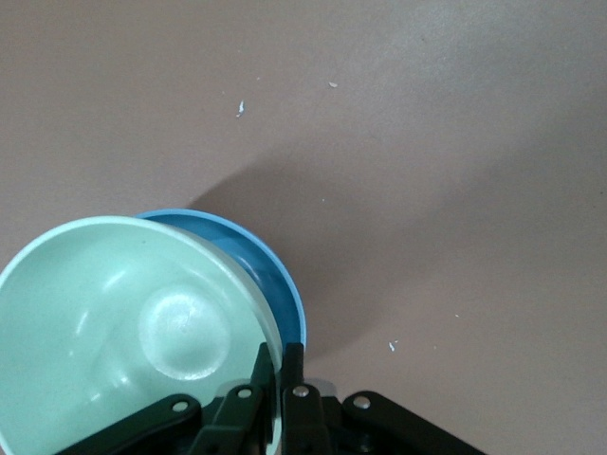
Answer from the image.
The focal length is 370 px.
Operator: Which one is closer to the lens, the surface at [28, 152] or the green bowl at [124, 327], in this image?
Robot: green bowl at [124, 327]
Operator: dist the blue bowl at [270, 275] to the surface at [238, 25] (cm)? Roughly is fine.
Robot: 15
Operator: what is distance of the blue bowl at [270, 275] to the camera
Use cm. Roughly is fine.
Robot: 23
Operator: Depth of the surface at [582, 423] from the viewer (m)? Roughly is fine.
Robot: 0.25
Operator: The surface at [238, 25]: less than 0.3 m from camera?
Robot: Yes
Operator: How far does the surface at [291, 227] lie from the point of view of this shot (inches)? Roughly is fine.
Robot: 10
